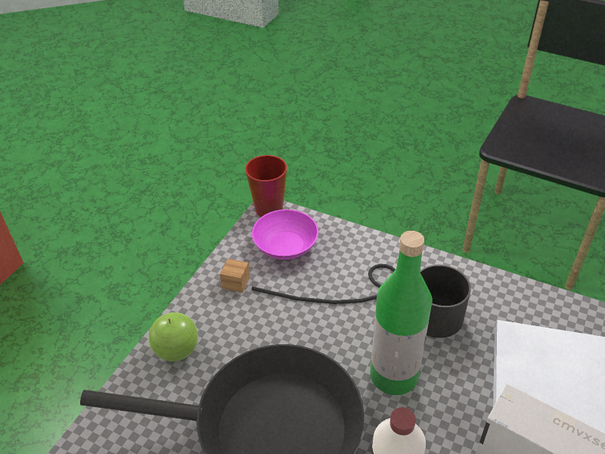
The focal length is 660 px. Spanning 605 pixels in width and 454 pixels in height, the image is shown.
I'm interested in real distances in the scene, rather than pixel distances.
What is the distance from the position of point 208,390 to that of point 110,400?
0.139 m

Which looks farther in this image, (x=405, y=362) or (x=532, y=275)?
(x=532, y=275)

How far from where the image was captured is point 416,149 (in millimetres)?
2920

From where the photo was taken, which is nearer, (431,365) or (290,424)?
(290,424)

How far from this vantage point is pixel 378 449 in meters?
0.809

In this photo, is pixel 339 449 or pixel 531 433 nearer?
pixel 531 433

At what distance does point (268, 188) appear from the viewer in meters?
1.236

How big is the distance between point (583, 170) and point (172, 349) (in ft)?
5.112

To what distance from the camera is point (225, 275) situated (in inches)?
44.99

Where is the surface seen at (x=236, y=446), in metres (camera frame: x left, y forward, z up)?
(0.096, 0.948, -0.318)

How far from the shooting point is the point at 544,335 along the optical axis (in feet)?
3.455

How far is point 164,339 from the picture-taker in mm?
1015

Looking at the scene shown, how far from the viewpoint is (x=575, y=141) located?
2.177m

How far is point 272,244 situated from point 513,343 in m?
0.465

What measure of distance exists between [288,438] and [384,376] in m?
0.169

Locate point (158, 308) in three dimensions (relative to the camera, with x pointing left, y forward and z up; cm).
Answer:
(50.4, 229.2, -28.4)

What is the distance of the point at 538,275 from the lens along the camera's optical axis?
236.5cm
